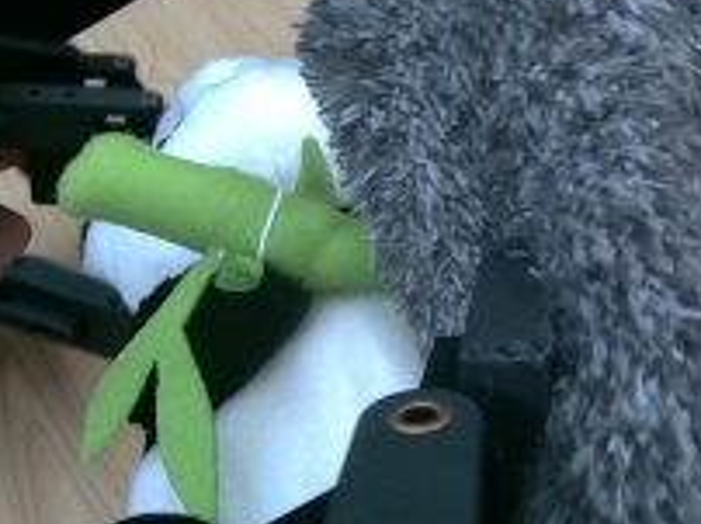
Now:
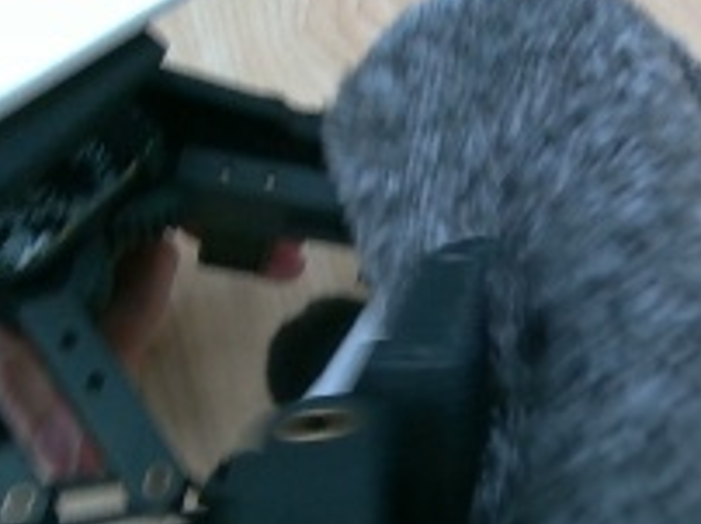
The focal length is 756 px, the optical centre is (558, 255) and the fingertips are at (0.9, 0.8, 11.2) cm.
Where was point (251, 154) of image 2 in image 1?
[53, 83]
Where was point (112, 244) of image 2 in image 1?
out of view
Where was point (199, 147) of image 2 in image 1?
[10, 82]
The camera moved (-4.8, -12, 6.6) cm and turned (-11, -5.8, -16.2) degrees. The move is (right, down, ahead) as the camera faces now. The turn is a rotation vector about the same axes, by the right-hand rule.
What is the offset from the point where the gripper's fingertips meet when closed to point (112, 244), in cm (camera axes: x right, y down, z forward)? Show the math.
Same point in image 1: out of view, so can't triangulate
Estimated depth ≈ 16.4 cm
Right of the camera = (x − centre x) × depth / focal length = (112 − 558) × 16.4 / 756 = -9.7 cm
Down from the camera = (y − centre y) × depth / focal length = (244 − 255) × 16.4 / 756 = -0.2 cm
Offset = (right, down, depth) − fingertips = (-9.7, -0.2, 16.4) − (0.9, 0.8, 11.2) = (-10.6, -1.0, 5.2) cm
Is that point where the fingertips would close? no
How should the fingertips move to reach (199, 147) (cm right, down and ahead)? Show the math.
Same point in image 1: (10, 82)
Lens distortion: small
With the camera's turn undone = (10, 82) rotated by (11, 5.8, 16.2) degrees = (169, -204)
Parallax in y = -204 − 147 = -351 px
Pixels from centre = -204 − 255 = -459 px
Depth = (focal length × move down − pixels from centre × move ahead) / parallax = (756 × (-12) − (-459) × 6.6) / (-351) = (-9072 − (-3029.4)) / (-351) = -6042.6 / (-351) = 17.2 cm
Right of the camera = (x − centre x) × depth / focal length = (199 − 558) × 17.2 / 756 = -8.2 cm
Down from the camera = (y − centre y) × depth / focal length = (147 − 255) × 17.2 / 756 = -2.5 cm
Offset = (right, down, depth) − fingertips = (-8.2, -2.5, 17.2) − (0.9, 0.8, 11.2) = (-9.1, -3.3, 6.0) cm
Is that point where the fingertips would close? no
